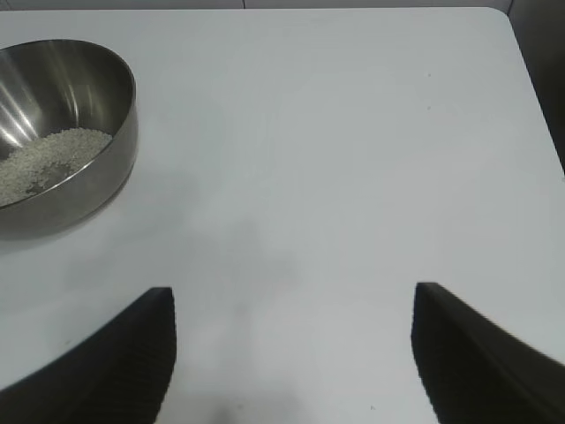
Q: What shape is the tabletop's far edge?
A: A straight line
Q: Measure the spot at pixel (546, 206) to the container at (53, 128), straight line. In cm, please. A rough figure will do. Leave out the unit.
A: 43
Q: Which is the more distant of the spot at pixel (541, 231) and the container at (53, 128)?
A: container at (53, 128)
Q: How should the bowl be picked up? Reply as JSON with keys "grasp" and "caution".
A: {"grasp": "pinch the rim with one finger inside and one outside", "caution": "keep it level so the contents don't spill"}
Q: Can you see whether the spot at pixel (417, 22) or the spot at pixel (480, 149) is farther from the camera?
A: spot at pixel (417, 22)
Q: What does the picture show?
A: A metal bowl holding small pale grains sits at the left of a mostly empty white tabletop, with two dark gripper fingers at the bottom.
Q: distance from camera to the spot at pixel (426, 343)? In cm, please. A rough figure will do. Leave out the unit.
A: 11
